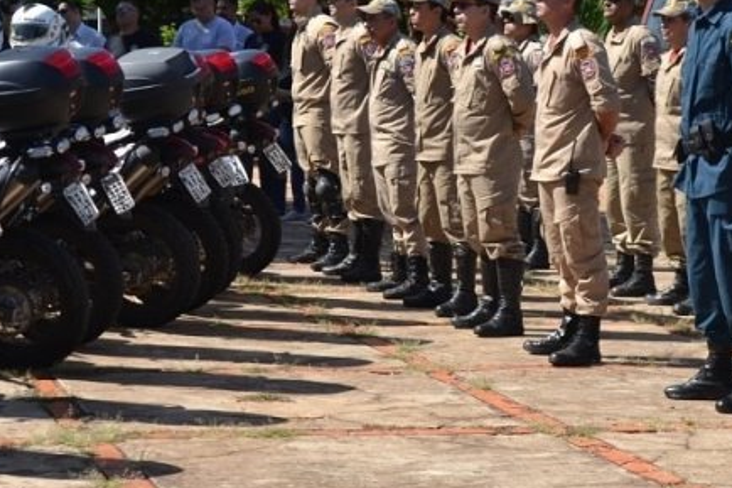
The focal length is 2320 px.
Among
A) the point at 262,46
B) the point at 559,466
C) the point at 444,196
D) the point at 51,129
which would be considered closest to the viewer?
the point at 559,466

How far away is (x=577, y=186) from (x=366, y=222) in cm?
355

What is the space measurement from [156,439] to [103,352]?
246 centimetres

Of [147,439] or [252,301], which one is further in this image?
[252,301]

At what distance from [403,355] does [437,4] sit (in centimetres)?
230

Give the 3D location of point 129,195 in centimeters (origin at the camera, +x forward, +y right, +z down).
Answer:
(1093, -111, -23)

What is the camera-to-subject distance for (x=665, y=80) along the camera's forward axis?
13173 mm

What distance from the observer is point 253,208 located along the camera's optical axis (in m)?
14.1

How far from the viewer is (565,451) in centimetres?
846

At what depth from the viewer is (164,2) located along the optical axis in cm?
1881

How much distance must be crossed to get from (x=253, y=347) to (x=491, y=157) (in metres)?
1.50

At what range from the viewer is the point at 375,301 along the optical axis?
1332 centimetres

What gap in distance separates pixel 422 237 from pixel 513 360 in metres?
2.25

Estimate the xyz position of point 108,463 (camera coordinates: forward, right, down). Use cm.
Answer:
(812, -89, 76)

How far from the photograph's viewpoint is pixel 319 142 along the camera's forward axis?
47.8ft

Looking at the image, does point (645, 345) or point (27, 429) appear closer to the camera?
point (27, 429)

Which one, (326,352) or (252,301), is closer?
(326,352)

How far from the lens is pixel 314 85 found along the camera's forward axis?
1455 cm

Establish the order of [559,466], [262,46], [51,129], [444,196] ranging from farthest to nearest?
1. [262,46]
2. [444,196]
3. [51,129]
4. [559,466]

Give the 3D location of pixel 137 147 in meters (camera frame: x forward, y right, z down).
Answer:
(11.52, -1.13, -0.47)

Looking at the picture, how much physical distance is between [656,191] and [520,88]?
8.24 feet

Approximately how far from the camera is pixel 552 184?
423 inches

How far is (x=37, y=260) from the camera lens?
9933mm
